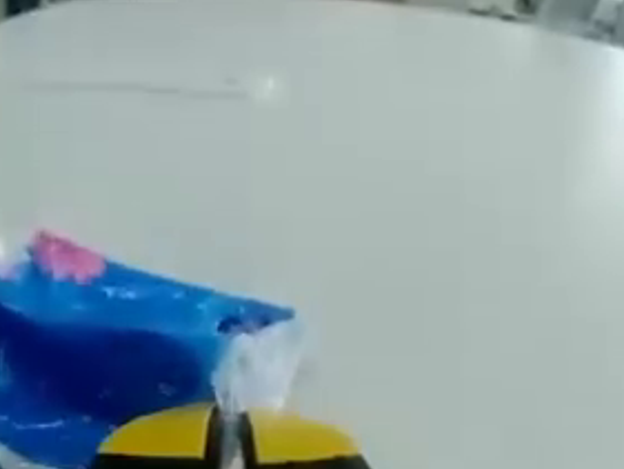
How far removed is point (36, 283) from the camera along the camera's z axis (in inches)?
6.01

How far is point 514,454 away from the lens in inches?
5.63

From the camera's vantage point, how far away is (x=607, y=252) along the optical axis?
0.777ft

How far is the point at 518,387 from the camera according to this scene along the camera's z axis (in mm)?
166

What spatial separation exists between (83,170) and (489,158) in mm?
282

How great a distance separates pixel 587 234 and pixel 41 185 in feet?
1.12

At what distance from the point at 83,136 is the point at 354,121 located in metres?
0.21

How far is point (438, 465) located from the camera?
14.1cm

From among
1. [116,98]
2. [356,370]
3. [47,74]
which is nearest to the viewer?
[356,370]

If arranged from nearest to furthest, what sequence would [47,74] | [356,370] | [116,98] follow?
[356,370] < [116,98] < [47,74]

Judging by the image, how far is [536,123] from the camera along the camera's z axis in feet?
1.25

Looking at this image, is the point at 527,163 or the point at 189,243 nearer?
the point at 189,243

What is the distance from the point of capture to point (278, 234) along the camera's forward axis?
0.782 feet

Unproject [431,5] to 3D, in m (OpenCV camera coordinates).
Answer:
(0.794, -1.381, 2.620)

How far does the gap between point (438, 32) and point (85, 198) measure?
0.60 metres

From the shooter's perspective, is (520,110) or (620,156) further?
(520,110)

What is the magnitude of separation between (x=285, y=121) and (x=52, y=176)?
0.580 feet

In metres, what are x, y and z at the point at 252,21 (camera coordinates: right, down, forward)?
(-0.084, -0.329, 0.673)

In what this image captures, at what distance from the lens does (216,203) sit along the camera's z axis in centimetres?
25.9

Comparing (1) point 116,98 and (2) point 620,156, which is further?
(1) point 116,98

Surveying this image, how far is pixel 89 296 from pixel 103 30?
0.66 metres

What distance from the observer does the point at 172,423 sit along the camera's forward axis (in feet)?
0.32

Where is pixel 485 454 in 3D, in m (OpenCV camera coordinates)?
(0.063, 0.076, 0.144)
